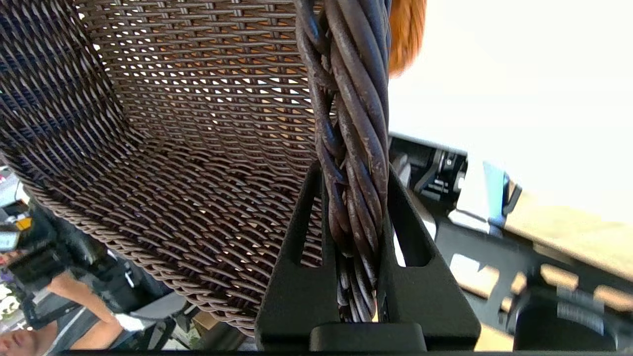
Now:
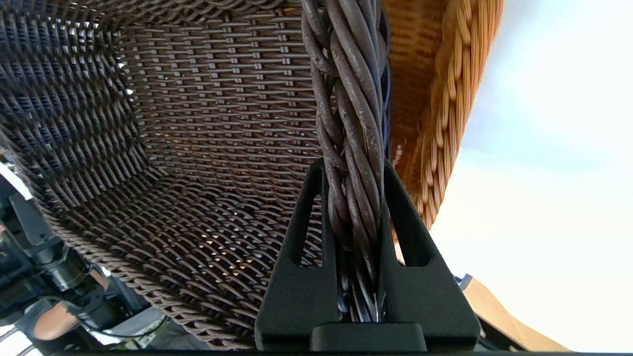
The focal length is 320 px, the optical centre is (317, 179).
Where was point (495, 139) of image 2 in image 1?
[477, 13]
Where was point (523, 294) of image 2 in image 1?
[534, 178]
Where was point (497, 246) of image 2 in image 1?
[499, 131]
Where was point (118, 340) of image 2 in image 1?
[144, 324]
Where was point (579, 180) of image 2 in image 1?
[563, 29]
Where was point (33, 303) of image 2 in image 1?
[61, 273]
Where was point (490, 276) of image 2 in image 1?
[498, 167]
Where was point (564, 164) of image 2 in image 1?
[545, 18]
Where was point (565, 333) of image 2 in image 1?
[581, 210]
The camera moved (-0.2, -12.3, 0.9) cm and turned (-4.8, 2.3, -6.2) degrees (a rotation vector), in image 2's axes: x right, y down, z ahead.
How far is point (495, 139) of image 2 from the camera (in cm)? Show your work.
Same point in image 1: (477, 13)
Lens distortion: small
With the camera's turn undone = (477, 13) rotated by (4.8, -2.3, 6.2) degrees = (487, 0)
Shift in y = 0 − 139 = -139 px
Pixels from centre = 0 − 179 = -179 px
Depth = (focal length × move down − pixels from centre × move ahead) / shift = (320 × (-12.3) − (-179) × 0.9) / (-139) = (-3936 − (-161.1)) / (-139) = -3774.9 / (-139) = 27.2 cm
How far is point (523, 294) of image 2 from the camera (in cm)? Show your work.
Same point in image 1: (534, 178)
Lens distortion: small
With the camera's turn undone = (534, 178) rotated by (4.8, -2.3, 6.2) degrees = (516, 174)
Shift in y = 174 − 294 = -120 px
Pixels from centre = 174 − 179 = -5 px
Depth = (focal length × move down − pixels from centre × move ahead) / shift = (320 × (-12.3) − (-5) × 0.9) / (-120) = (-3936 − (-4.5)) / (-120) = -3931.5 / (-120) = 32.8 cm
